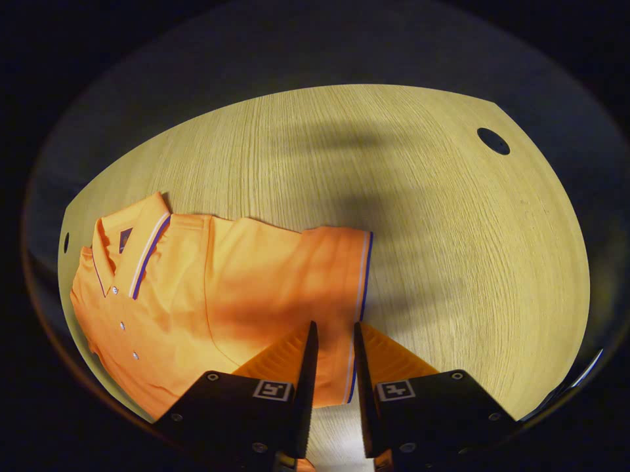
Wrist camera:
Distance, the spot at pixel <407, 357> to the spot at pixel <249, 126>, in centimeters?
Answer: Approximately 26.3 cm.
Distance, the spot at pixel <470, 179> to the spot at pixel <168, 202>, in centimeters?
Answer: Approximately 29.6 cm.
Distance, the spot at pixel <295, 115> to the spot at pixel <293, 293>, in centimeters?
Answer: Approximately 19.8 cm.
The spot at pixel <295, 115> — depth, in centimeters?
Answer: Approximately 19.0 cm.
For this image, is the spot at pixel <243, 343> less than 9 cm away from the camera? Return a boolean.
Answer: False
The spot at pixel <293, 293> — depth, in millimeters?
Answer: Approximately 143 mm.
